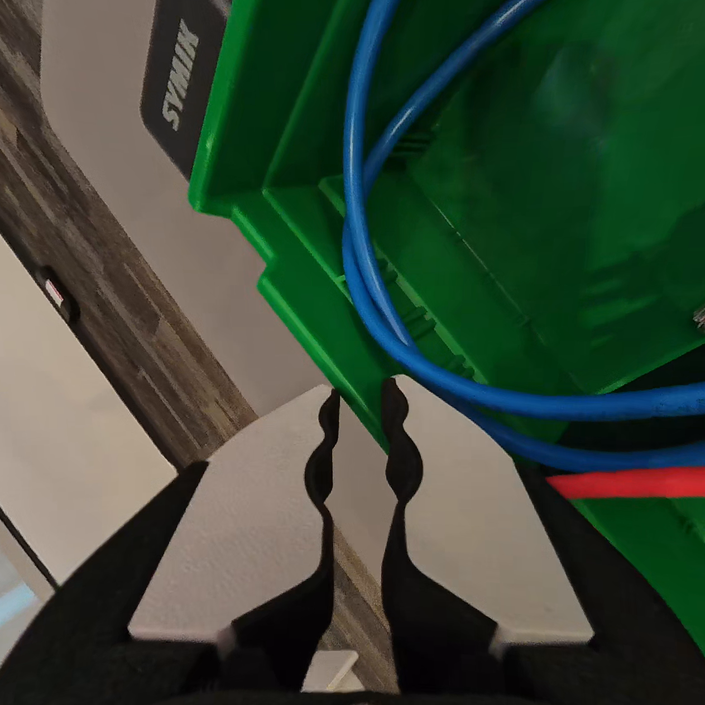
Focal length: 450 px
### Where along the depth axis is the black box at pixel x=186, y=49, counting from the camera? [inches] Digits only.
7.5

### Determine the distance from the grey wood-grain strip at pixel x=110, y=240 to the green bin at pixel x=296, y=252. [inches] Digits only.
82.2

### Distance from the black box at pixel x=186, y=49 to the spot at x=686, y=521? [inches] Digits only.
10.7

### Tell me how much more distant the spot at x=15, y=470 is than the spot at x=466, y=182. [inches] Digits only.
74.0

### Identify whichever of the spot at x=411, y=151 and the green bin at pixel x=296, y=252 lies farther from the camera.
spot at x=411, y=151

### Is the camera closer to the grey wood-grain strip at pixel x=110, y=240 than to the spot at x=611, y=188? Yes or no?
no

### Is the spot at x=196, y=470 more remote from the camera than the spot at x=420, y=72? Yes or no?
no

